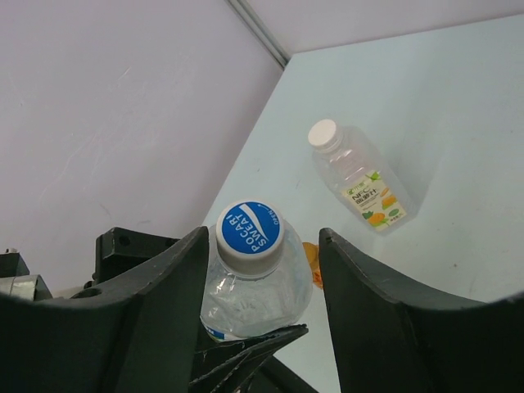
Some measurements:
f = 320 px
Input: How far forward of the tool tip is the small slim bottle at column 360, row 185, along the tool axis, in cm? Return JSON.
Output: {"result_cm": 18.9}
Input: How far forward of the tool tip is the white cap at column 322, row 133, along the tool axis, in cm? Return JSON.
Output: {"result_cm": 21.9}
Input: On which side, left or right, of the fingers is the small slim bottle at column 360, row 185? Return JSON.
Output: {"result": "right"}
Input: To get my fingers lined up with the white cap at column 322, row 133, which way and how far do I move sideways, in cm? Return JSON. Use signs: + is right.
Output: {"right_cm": 6.9}
